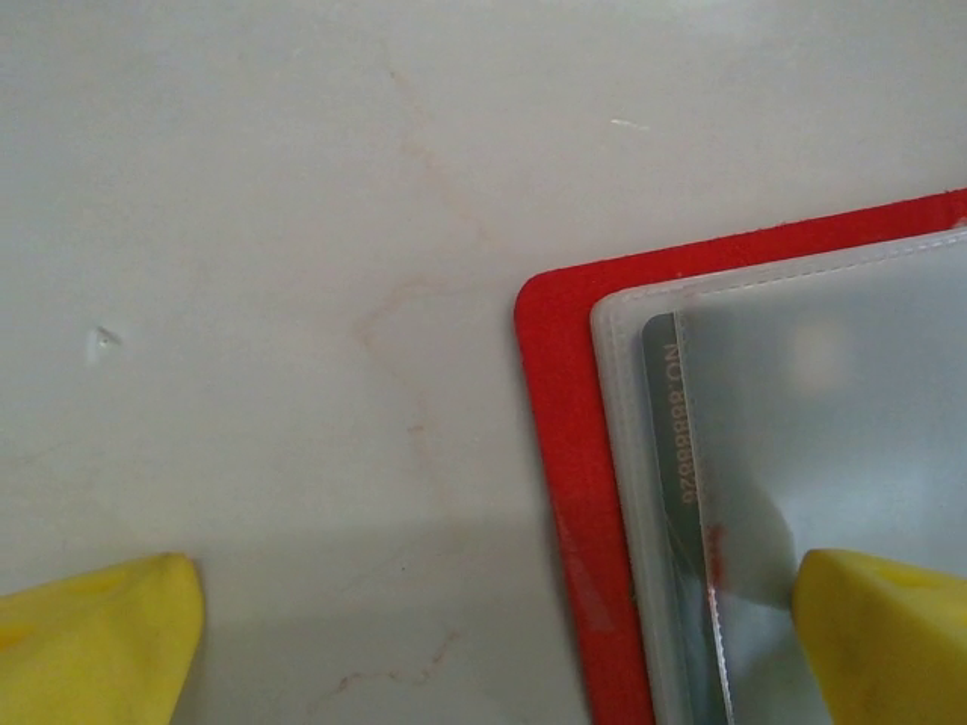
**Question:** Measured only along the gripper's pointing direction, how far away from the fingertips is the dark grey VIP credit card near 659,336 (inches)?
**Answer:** 0.7in

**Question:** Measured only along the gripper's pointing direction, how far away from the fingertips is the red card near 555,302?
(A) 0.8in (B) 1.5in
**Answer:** A

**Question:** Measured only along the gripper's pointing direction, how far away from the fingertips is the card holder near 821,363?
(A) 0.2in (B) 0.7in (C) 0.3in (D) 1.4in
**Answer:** B

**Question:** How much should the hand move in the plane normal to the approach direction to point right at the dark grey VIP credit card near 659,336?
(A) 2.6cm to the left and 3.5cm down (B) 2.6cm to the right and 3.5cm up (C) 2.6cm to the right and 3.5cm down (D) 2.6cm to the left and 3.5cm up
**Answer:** B

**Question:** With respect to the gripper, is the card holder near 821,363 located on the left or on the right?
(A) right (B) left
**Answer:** A

